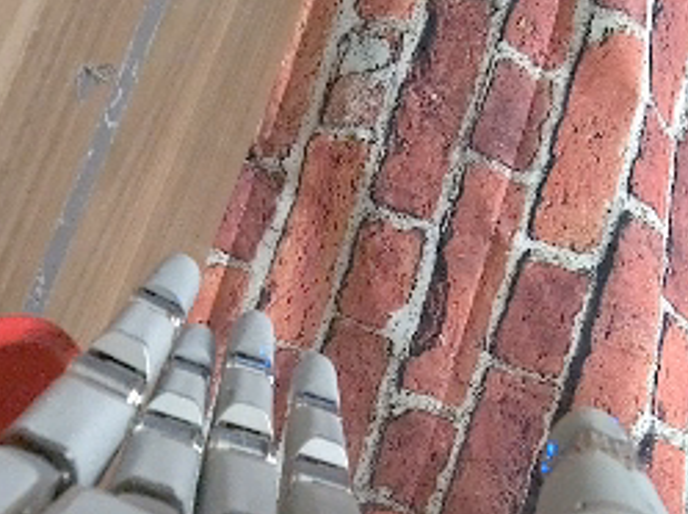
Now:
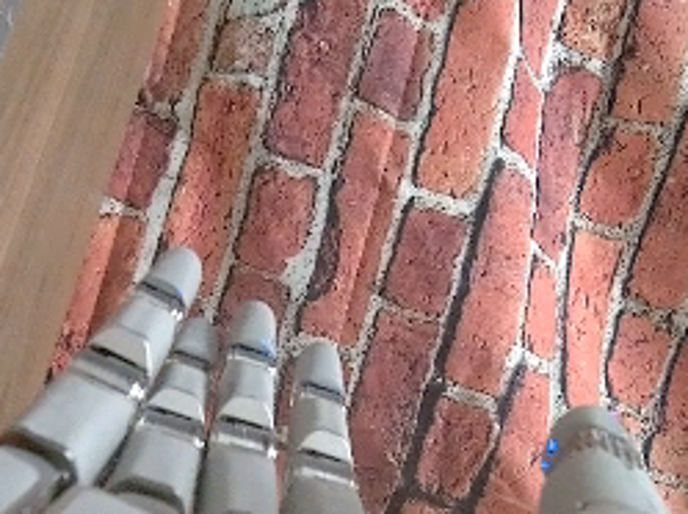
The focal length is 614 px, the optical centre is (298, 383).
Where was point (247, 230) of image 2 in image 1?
[350, 283]
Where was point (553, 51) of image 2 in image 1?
[687, 97]
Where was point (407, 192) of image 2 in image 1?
[522, 244]
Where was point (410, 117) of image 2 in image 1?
[526, 167]
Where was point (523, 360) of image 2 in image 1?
[653, 430]
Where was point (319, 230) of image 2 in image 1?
[425, 283]
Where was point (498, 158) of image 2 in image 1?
[625, 210]
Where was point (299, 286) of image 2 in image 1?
[403, 340]
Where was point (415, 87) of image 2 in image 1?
[533, 137]
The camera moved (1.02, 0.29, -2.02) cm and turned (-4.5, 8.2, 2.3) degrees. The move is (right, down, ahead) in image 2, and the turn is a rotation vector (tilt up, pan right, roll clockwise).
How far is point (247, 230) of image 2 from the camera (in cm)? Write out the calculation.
Same point in image 1: (350, 283)
Lens distortion: small, but non-square pixels can throw off triangulation
Depth ~ 54.9 cm
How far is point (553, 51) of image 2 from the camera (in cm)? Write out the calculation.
Same point in image 1: (687, 97)
Lens distortion: small, but non-square pixels can throw off triangulation
Depth ~ 61.4 cm
